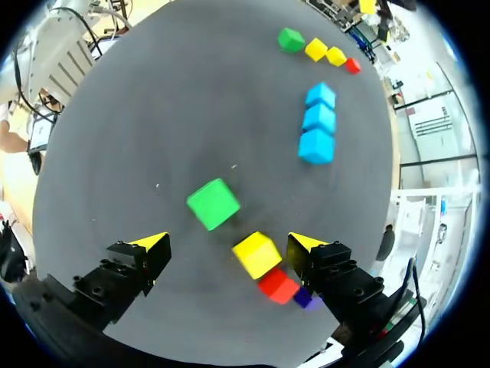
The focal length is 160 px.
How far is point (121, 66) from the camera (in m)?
0.13
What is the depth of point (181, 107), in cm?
14.7
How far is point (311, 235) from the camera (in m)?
0.19
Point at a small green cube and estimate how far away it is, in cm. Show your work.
Position in the image: (213, 203)
Opposite edges: (196, 216), (230, 191)
Apparent size = sqrt((230 - 196)**2 + (216 - 191)**2) = 42 px
True size ~ 3.3 cm
Depth = focal length * true size / apparent size = 160 * 3.3 / 42 = 12.6 cm
